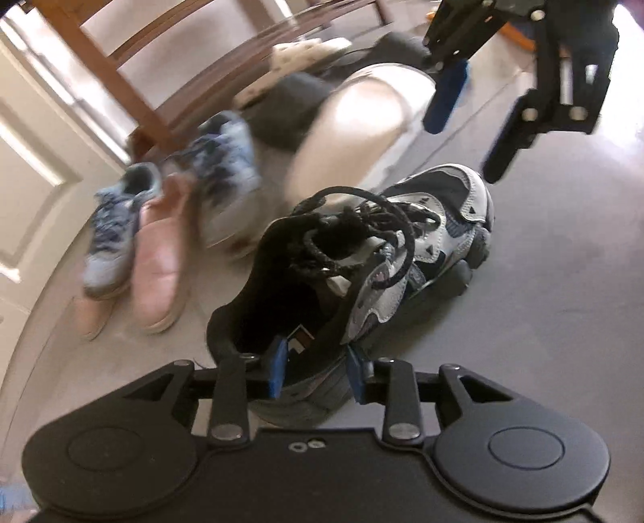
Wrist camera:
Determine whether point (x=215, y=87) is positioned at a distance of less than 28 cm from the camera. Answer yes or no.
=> No
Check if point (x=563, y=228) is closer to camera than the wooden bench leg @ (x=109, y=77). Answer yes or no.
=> Yes
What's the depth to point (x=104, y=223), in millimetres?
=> Approximately 334 mm
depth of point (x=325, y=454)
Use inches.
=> Approximately 2.0 in
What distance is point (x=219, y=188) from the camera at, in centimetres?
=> Approximately 29.4 cm
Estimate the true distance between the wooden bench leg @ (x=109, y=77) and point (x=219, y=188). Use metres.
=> Approximately 0.319 m
